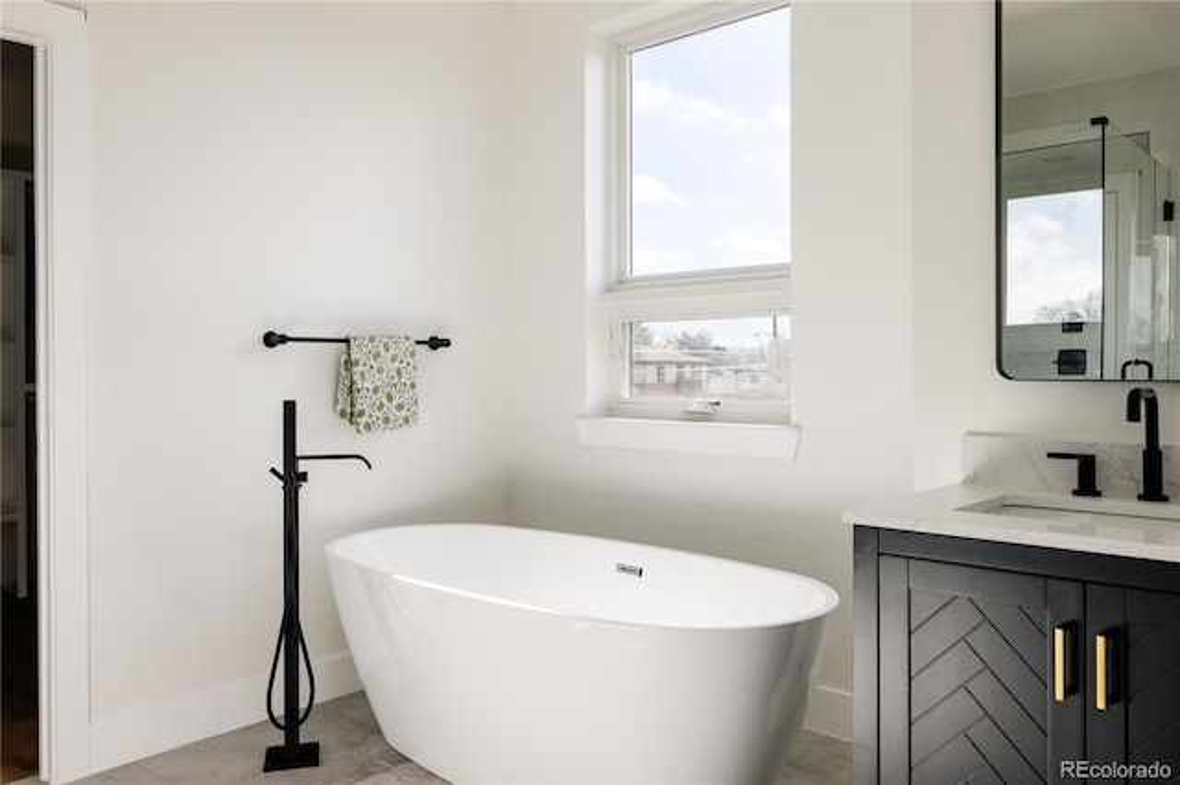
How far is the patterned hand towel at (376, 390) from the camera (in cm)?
314.1
